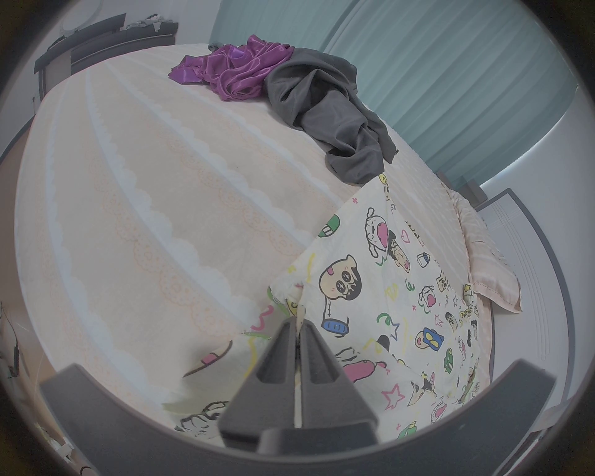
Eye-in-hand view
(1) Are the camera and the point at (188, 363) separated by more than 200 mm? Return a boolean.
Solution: false
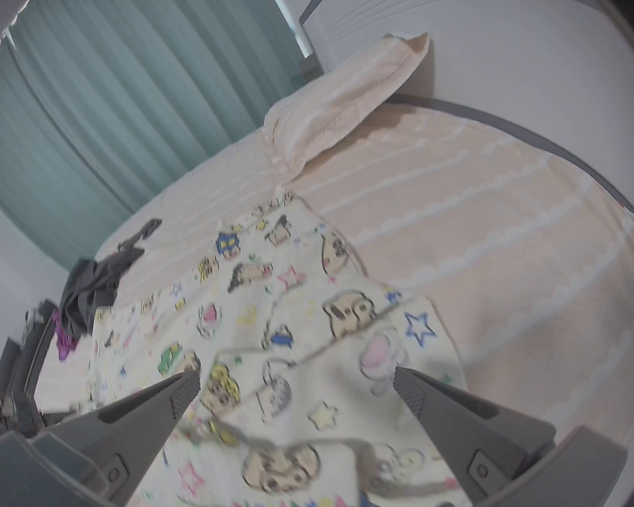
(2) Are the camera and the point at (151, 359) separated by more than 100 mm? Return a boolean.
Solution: true
